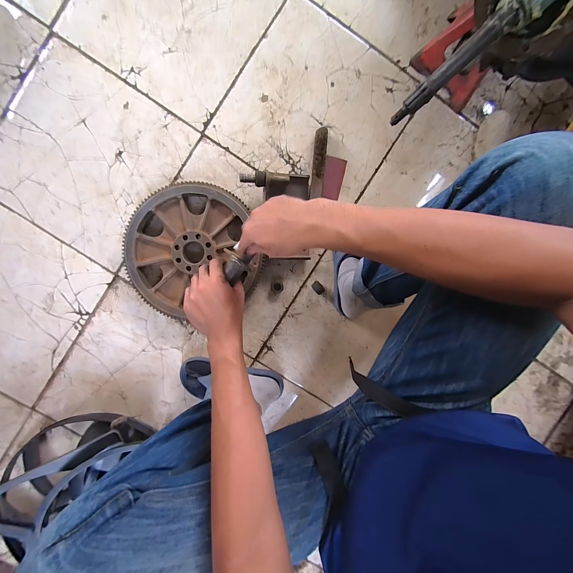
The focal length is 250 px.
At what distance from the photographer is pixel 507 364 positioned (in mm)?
283

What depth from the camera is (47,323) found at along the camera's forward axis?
627mm

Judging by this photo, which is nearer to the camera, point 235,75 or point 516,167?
point 516,167

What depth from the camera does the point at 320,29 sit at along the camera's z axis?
1.949 ft

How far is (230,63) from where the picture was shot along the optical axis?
0.59 m

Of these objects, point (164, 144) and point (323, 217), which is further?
point (164, 144)

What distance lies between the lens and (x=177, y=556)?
0.25 m

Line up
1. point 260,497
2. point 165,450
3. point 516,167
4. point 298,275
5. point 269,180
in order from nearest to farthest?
point 516,167 → point 260,497 → point 165,450 → point 269,180 → point 298,275

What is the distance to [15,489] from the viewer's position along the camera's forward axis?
64.6 centimetres

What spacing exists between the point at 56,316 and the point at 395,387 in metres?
0.78

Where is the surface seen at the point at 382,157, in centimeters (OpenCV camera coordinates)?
(24.0, -32.1, 62.7)

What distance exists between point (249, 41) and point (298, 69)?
5.07 inches

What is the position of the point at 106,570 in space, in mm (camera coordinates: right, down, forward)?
(-158, 249, 221)

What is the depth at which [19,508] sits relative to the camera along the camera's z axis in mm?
653

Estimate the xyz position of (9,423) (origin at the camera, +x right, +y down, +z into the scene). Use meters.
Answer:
(-0.704, 0.348, 0.640)

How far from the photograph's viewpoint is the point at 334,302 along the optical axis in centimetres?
63.9

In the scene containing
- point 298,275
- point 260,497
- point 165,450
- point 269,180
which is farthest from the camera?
point 298,275

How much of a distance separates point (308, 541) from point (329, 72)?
88.3 cm

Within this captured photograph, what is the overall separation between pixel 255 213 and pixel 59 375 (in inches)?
27.56

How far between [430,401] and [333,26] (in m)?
0.81

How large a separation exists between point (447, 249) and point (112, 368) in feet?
2.48

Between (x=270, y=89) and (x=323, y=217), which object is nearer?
(x=323, y=217)

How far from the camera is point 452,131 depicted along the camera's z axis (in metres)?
0.63
